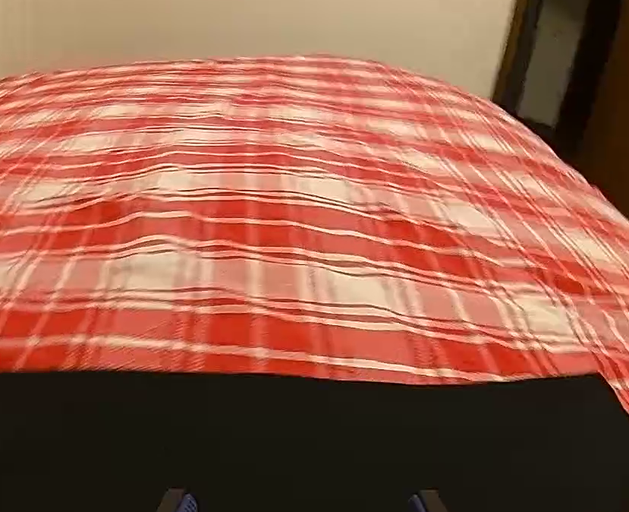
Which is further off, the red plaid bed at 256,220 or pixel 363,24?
I'd go with pixel 363,24.
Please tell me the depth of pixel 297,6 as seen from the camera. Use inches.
I'd say 76.2 inches.
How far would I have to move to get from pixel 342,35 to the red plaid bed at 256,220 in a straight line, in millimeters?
The distance is about 1911 millimeters.
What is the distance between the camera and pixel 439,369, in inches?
It's roughly 11.7 inches from the lens.
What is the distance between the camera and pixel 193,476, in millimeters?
It's roughly 204 millimeters from the lens.
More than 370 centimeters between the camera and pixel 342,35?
nope
